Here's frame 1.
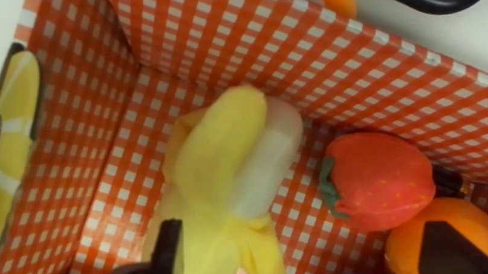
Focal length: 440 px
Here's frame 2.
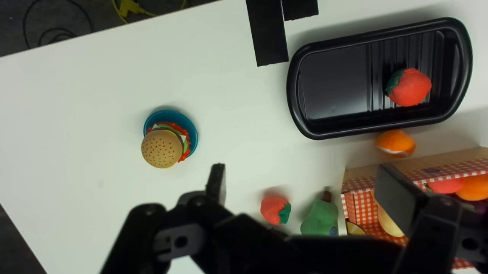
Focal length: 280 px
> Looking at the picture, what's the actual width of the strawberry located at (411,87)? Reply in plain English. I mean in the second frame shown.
Just about 2.3 inches.
